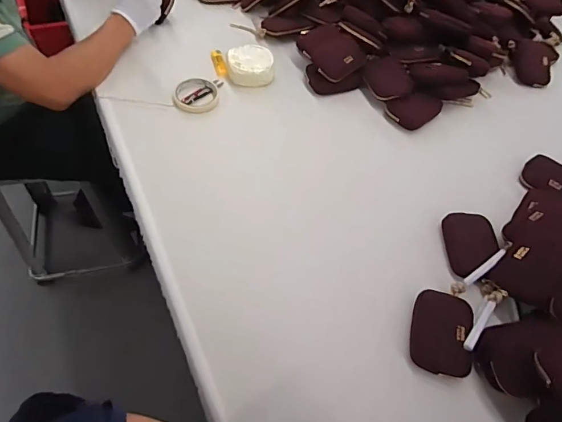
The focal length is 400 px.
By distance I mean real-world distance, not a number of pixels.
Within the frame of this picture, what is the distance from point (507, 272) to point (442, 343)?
190 mm

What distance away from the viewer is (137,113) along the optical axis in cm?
76.0

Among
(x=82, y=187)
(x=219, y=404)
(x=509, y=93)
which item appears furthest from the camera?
(x=82, y=187)

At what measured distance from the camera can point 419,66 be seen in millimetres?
867

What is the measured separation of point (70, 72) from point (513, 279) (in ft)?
2.87

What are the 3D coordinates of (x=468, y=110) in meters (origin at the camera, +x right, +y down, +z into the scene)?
(0.412, -0.219, 0.880)

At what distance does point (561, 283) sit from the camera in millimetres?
588

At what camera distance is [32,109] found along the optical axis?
901mm

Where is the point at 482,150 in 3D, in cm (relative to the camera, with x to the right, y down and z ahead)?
(40.8, -12.2, 81.3)

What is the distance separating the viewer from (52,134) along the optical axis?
934mm

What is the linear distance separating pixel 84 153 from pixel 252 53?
48.2 centimetres

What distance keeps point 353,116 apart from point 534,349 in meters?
0.52

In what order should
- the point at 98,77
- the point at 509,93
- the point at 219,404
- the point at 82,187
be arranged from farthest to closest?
1. the point at 82,187
2. the point at 509,93
3. the point at 98,77
4. the point at 219,404

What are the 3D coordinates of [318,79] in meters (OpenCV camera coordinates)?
(0.079, -0.278, 0.851)

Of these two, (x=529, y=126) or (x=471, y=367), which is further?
(x=529, y=126)

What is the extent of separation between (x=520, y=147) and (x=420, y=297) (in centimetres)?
43.2

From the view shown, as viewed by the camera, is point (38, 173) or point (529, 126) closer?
point (529, 126)

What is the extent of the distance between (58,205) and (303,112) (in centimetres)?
122.3

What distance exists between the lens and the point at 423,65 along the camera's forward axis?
868mm

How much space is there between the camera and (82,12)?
982mm

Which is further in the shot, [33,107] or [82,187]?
[82,187]

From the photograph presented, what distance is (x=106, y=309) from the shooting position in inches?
54.94

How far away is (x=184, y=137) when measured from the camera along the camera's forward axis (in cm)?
76.5
